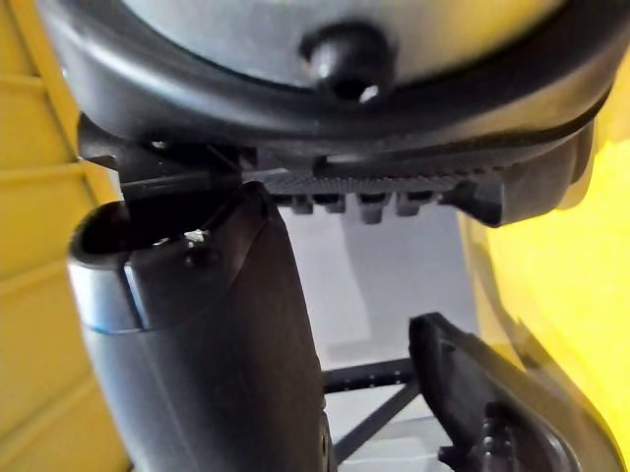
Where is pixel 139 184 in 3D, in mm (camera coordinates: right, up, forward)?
(-40, 12, 65)

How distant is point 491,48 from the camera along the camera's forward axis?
2.14 inches

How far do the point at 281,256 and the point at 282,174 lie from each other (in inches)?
0.91

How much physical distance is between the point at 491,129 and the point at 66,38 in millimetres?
81

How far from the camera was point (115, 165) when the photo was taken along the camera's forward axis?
6.7 cm

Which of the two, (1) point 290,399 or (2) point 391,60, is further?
(1) point 290,399

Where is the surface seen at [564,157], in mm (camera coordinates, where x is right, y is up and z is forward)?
(107, 36, 130)

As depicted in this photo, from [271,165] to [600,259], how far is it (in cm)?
17.1

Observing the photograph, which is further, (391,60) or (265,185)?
(265,185)

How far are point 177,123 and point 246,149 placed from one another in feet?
0.053

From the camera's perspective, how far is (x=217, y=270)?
2.09 inches

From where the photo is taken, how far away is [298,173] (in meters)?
0.077

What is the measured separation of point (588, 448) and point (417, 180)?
0.212 metres

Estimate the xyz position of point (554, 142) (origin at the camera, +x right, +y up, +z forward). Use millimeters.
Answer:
(55, 23, 70)

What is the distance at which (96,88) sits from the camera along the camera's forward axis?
0.184ft

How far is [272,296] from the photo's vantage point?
64 mm

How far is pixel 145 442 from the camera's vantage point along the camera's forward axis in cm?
5.7

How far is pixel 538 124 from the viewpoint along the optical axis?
6.4 cm

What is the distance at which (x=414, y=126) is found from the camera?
0.060 meters

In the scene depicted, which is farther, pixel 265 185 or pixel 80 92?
pixel 265 185

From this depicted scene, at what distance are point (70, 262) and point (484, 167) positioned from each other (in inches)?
3.34
